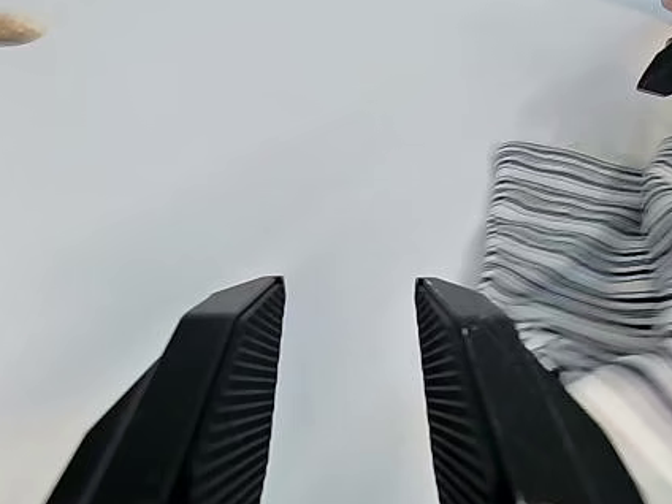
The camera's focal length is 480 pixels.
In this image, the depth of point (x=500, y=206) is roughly 9.3in.
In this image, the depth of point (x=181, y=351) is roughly 2.7in.
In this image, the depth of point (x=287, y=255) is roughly 7.1in.
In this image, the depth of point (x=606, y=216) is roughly 9.7in.
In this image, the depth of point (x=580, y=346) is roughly 6.6in.
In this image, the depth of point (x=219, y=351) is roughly 2.6in.
